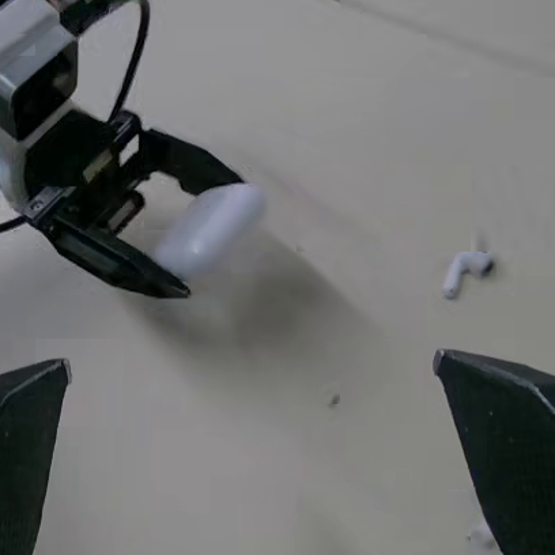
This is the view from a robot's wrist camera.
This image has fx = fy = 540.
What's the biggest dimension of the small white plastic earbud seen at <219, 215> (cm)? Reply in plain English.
Somewhere around 5.8 centimeters.
